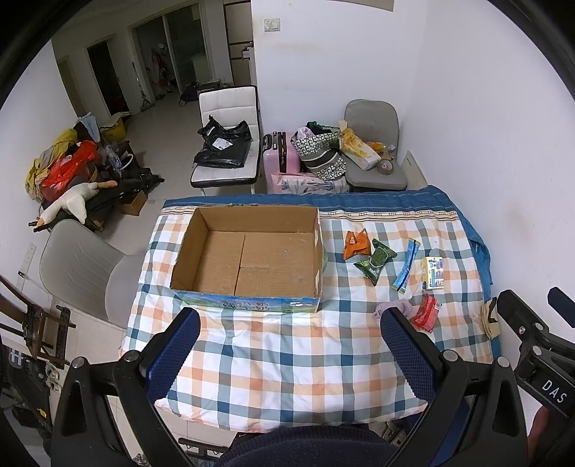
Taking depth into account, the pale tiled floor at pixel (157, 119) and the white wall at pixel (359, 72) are 3378 millimetres apart.
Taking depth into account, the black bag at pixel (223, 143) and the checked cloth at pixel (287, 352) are 1304 millimetres apart.
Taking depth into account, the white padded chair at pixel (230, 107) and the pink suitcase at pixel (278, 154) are 484 millimetres apart.
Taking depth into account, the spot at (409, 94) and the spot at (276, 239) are 1314 millimetres apart.
